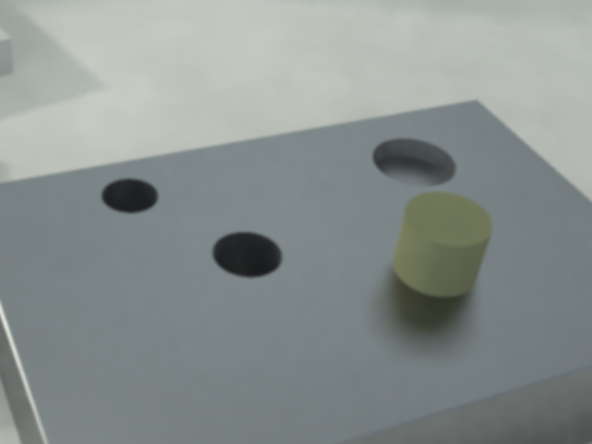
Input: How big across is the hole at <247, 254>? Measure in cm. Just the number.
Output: 2
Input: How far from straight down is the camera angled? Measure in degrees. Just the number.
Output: 52
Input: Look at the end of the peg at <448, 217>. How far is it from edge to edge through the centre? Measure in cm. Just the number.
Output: 2
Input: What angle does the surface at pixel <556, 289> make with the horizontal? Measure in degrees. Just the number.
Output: 0
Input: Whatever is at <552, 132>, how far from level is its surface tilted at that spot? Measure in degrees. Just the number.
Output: 0
